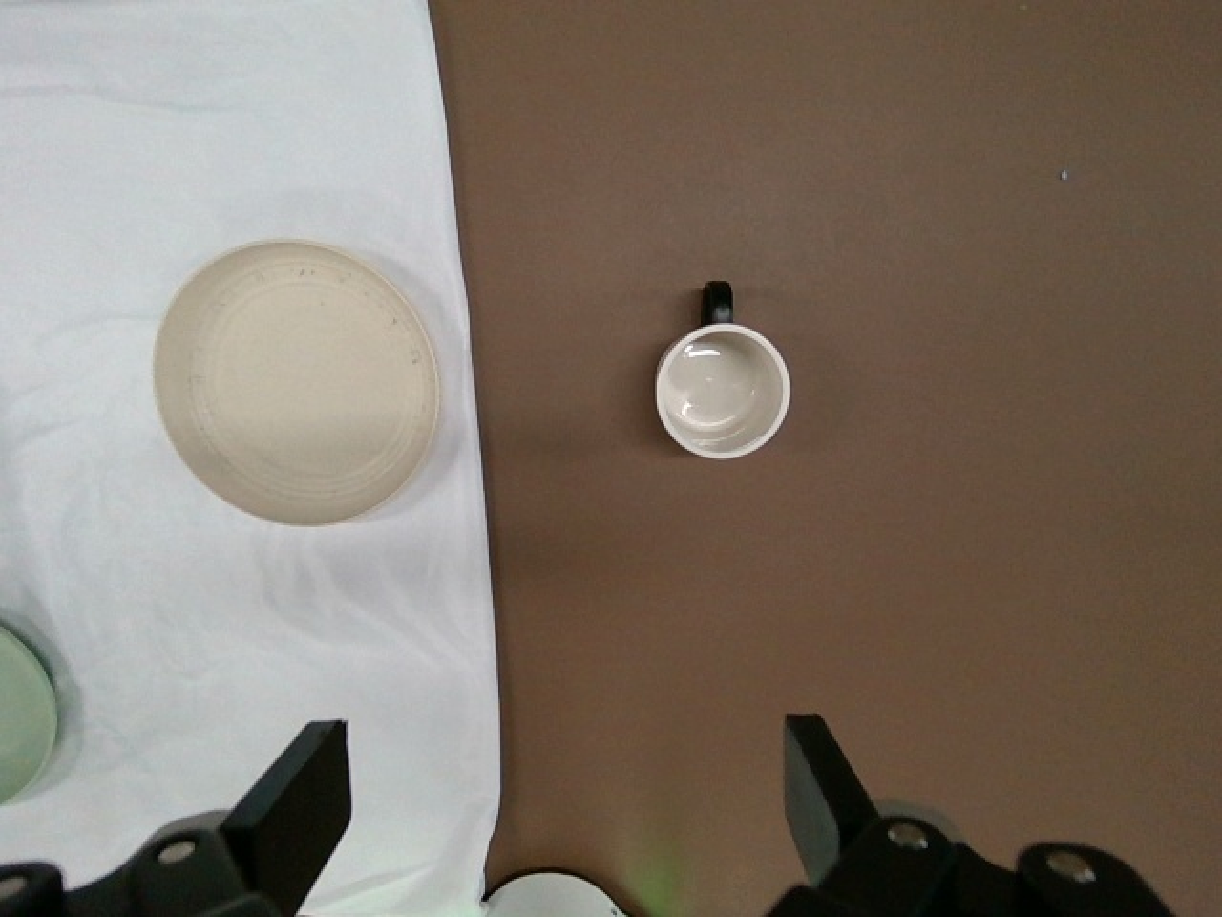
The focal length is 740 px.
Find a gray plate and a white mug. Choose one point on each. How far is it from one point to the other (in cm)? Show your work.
Gray plate: pixel (296, 407), depth ≈ 60.6 cm
White mug: pixel (720, 390), depth ≈ 60.5 cm
Offset across the image ≈ 34.8 cm
Depth offset = 60.6 - 60.5 = 0.1 cm
Straight-line distance = sqrt(offset across the image^2 + depth offset^2) = sqrt(34.8^2 + 0.1^2) = 34.8 cm
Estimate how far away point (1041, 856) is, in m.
0.098
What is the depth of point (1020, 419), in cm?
61.2
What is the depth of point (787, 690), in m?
0.663
